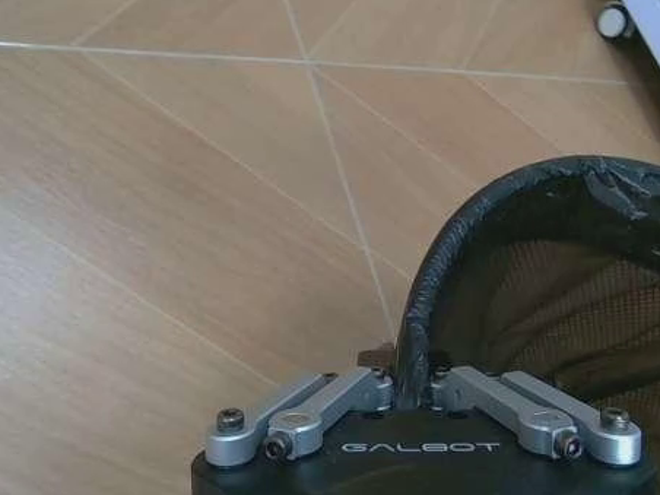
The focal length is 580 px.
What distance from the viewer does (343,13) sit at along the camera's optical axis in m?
0.61

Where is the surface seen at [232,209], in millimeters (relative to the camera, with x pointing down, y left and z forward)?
(-31, 78, 475)

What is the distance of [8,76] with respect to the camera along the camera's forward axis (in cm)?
44.6

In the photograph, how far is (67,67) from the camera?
0.47 metres

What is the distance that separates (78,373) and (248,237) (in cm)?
15.6

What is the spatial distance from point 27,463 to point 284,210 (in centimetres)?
25.1

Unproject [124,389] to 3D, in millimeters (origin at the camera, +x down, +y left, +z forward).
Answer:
(97, 139, 407)

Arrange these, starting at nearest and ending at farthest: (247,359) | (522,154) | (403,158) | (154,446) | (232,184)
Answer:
(154,446) → (247,359) → (232,184) → (403,158) → (522,154)

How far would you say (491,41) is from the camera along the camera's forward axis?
69.1cm

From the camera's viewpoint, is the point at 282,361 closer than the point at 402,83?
Yes

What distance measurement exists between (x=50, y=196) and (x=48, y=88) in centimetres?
9.1

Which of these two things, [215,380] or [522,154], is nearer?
[215,380]

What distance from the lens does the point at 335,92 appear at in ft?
1.84

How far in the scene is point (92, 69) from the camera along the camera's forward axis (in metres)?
0.47

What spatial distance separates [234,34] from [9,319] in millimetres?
311

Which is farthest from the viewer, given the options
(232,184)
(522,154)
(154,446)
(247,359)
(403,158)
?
(522,154)

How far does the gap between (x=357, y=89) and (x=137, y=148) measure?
0.22 m

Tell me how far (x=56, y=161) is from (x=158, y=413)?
198 mm

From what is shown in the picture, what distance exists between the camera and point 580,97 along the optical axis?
72.4 cm

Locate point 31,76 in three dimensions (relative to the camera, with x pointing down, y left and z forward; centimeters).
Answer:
(-13.1, 22.7, 45.2)

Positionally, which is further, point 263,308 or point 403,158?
point 403,158

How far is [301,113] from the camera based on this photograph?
0.54 metres

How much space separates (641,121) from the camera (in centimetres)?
76.3
